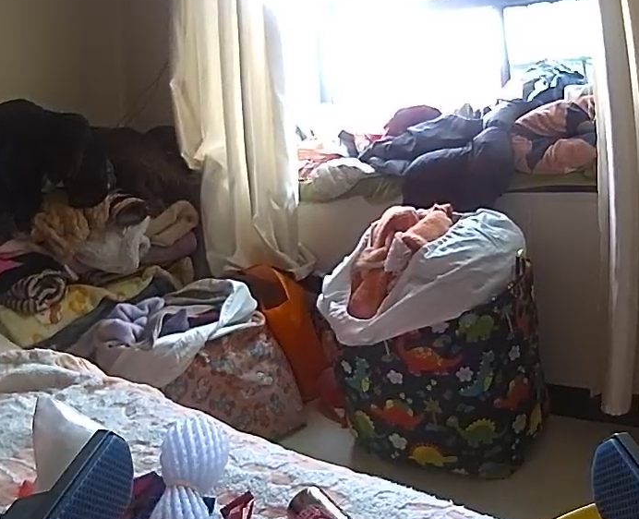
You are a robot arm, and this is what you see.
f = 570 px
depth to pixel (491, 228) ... 1239 millimetres.
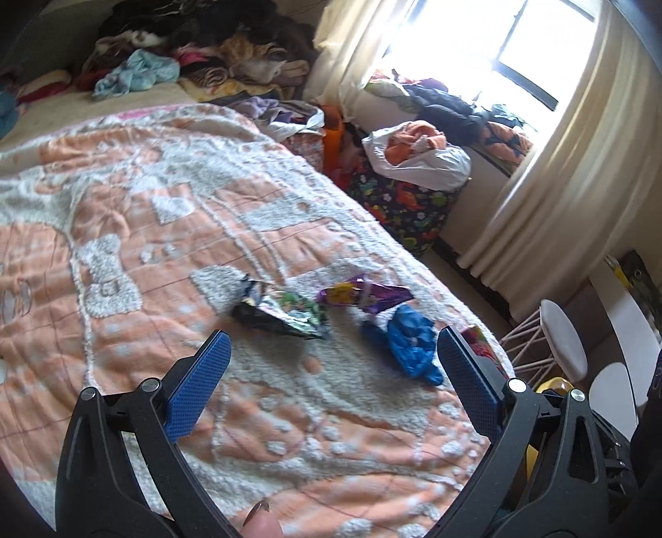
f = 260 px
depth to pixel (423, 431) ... 167 millimetres.
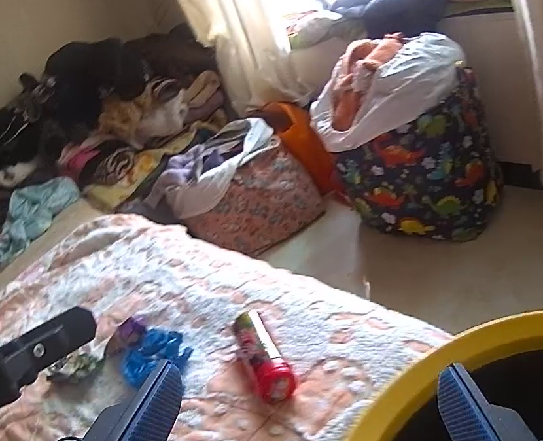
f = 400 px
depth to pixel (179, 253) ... 558 millimetres.
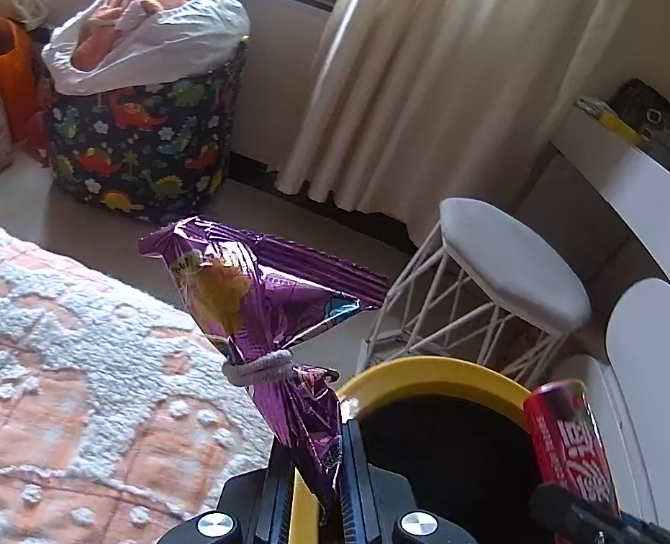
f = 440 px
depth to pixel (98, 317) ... 242 millimetres.
